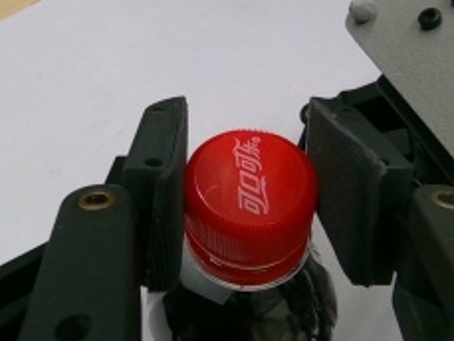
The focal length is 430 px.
Operator: If you cropped rows off the top of the photo one at a time, which of the bottle seen at (244, 314) or the red cap seen at (250, 179) would disappear first?
Robot: the red cap
Operator: With y pointing up, when moving the mouse from the red cap seen at (250, 179) to the bottle seen at (244, 314), is the vertical offset positive or negative?
Robot: negative
